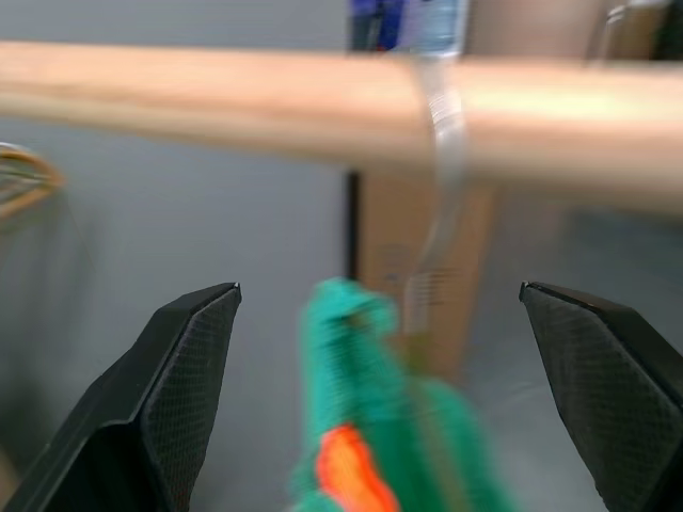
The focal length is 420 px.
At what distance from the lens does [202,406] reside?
0.081 meters

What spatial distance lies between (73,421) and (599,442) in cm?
8.9

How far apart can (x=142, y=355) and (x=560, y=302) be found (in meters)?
0.082

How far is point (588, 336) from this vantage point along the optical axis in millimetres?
80

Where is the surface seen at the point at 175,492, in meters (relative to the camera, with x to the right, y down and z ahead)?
(-0.027, 0.039, 0.069)

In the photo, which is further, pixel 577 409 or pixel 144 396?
pixel 577 409

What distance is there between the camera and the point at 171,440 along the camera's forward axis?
0.222 ft

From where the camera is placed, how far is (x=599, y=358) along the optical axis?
0.077m

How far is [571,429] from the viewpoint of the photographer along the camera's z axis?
0.087m

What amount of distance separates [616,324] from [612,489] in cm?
2.8

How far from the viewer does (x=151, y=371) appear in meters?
0.065

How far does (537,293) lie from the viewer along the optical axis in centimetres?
9.9

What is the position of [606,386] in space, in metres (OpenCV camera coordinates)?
(0.049, 0.024, 0.075)

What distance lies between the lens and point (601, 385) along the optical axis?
0.077 meters
